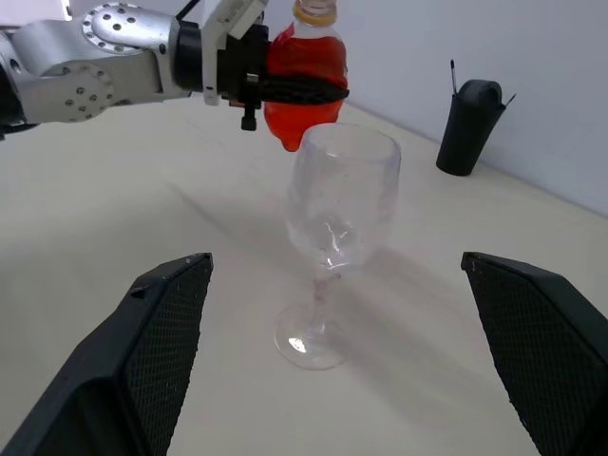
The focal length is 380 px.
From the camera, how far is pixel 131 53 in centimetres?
27.1

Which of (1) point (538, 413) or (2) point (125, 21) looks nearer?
(1) point (538, 413)

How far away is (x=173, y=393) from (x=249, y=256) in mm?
317

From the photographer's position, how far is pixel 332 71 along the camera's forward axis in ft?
0.95

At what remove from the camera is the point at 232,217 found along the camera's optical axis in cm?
44.3

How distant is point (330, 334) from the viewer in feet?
1.07

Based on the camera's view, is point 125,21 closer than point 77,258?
Yes

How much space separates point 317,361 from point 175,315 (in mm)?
245

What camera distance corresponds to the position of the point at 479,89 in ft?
1.87

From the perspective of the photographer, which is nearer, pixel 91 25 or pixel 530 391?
pixel 530 391

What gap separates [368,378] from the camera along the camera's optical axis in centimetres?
29.7

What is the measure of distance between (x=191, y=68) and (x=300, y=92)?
8.4cm

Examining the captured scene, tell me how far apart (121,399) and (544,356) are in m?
0.07

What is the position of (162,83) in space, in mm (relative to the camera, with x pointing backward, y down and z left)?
(-295, -114, 107)

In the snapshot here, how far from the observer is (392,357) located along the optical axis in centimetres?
31.5

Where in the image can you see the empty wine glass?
[337, 203]

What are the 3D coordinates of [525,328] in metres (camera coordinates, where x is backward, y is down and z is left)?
(-0.077, 0.021, -0.047)

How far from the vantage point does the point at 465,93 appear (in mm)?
575
